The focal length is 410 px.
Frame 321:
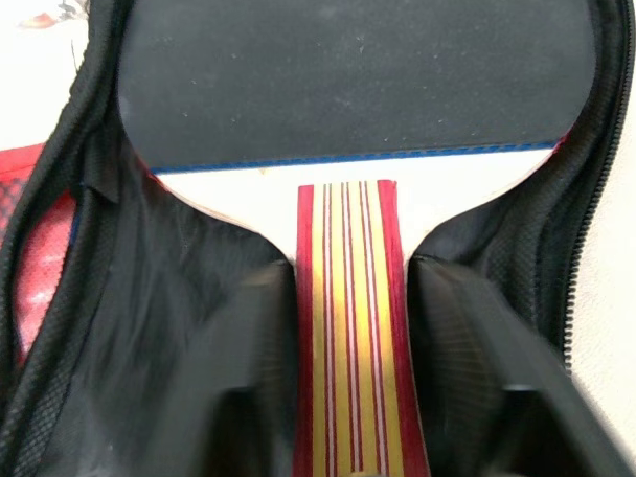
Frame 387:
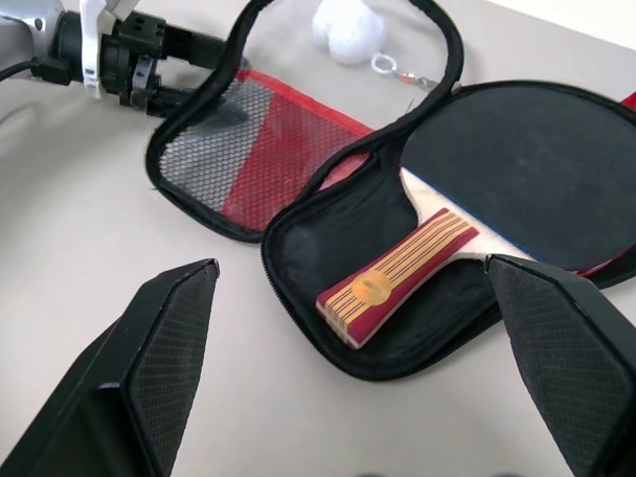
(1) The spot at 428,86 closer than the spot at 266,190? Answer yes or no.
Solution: No.
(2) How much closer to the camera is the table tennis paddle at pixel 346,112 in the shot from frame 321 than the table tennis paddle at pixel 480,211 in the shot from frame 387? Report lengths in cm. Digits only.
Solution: 14.5
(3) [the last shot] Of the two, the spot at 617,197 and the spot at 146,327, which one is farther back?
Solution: spot at 617,197
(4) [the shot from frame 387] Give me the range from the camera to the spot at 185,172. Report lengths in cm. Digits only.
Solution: 28.7
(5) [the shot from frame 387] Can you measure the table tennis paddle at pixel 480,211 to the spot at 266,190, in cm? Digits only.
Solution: 13.7
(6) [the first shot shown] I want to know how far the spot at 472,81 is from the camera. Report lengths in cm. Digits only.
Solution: 11.7
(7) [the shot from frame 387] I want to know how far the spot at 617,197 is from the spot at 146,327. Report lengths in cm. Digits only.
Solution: 29.6
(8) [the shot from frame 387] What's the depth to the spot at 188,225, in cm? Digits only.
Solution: 27.2
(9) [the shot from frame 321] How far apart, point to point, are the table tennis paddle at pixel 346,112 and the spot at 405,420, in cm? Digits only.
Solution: 8.0
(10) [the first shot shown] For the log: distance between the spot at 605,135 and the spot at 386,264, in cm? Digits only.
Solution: 9.3
